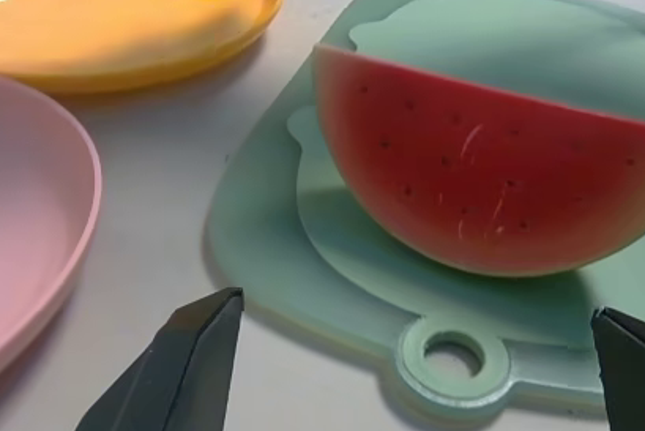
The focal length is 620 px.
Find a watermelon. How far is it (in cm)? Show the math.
Position in the image: (497, 182)
Opposite edges: (477, 271), (520, 95)
Apparent size = sqrt((520 - 477)**2 + (271 - 95)**2) = 181 px
Actual size ~ 6.0 cm
Depth = focal length * actual size / apparent size = 620 * 6.0 / 181 = 20.6 cm
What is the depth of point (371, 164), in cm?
22.1
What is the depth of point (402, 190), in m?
0.219
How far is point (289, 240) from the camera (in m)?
0.241
